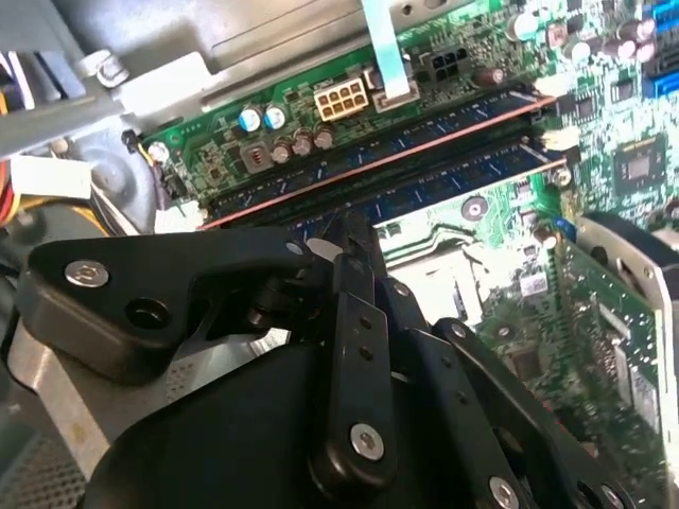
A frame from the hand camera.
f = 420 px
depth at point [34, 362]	6.6 centimeters
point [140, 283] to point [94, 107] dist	11.6 centimeters
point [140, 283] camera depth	7.3 centimeters
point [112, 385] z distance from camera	6.5 centimeters
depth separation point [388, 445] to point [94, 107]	9.2 centimeters
